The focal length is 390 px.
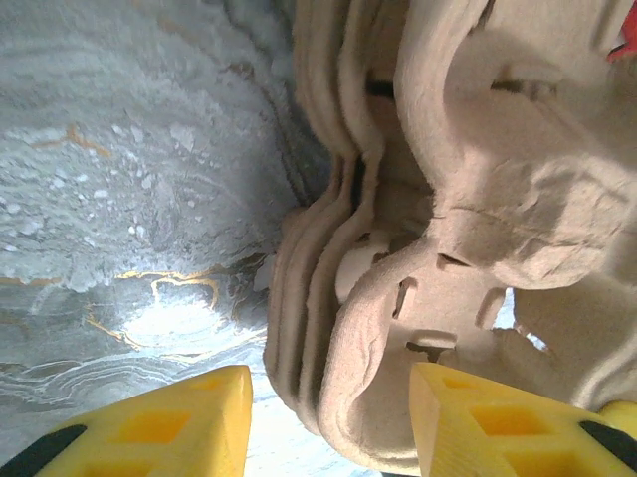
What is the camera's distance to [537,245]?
0.316 ft

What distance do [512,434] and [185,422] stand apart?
56mm

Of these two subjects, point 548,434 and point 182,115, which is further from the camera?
point 182,115

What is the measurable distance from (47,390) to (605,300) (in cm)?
20.2

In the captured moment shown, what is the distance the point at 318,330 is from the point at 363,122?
66mm

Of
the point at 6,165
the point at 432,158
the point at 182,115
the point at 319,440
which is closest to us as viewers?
the point at 432,158

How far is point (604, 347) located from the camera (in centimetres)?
12.6

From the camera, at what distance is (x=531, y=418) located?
2.62 inches

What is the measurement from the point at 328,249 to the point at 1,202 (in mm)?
102

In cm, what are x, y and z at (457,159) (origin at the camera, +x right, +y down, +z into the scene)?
(3.2, -1.9, 9.4)

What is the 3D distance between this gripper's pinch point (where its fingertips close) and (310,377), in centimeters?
4.0

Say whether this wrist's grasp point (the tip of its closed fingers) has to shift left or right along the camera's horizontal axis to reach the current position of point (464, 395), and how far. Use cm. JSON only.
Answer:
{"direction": "right", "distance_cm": 2.5}

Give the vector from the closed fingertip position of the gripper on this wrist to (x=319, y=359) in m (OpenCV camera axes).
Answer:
(-0.002, 0.005, 0.036)

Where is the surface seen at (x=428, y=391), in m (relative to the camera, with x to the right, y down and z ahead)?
(0.021, 0.030, 0.077)

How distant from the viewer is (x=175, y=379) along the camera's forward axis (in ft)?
0.578

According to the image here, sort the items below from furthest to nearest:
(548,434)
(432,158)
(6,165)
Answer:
(6,165)
(432,158)
(548,434)

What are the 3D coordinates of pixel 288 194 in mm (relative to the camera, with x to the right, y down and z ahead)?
(-16, -20, 178)

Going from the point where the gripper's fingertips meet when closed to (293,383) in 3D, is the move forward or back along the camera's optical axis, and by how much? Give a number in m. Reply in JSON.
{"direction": "forward", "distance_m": 0.047}

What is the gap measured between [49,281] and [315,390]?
9.9 cm

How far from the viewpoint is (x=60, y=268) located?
134 mm

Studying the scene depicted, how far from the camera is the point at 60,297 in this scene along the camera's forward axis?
0.137 meters

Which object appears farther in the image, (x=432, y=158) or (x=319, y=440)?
(x=319, y=440)

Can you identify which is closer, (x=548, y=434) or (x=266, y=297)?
(x=548, y=434)

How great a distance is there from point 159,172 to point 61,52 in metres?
0.045

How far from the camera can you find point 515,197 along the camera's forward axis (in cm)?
9.6

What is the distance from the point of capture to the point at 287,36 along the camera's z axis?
0.152 meters

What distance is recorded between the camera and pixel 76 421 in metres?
0.065
